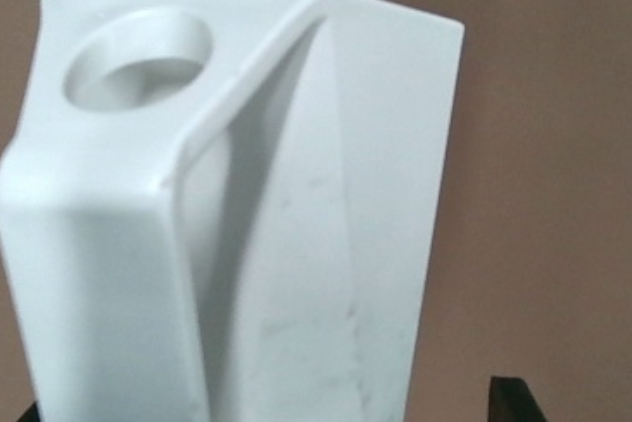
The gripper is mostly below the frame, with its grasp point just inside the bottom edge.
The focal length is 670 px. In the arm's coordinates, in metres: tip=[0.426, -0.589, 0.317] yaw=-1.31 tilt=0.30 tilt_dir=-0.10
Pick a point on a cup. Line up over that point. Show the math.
Cup: at (242, 294)
Spot straight below the gripper: (291, 416)
Gap right in the image ≈ -0.011 m
Gap up in the image ≈ 0.030 m
Image right, in the arm's axes = (cos(yaw), sin(yaw)) = (cos(-1.31), sin(-1.31)) = (0.258, -0.966)
Image up, in the arm's axes = (-sin(yaw), cos(yaw)) = (0.966, 0.258)
Move = gap right * image right + gap up * image up = -0.011 * (0.258, -0.966) + 0.030 * (0.966, 0.258) = (0.026, 0.018) m
New position = tip + move = (0.426, -0.589) + (0.026, 0.018) = (0.452, -0.571) m
Length of the move = sqrt(0.026^2 + 0.018^2) = 0.032 m
Already lined up (within 0.02 m)? 0.032 >= 0.02, so no
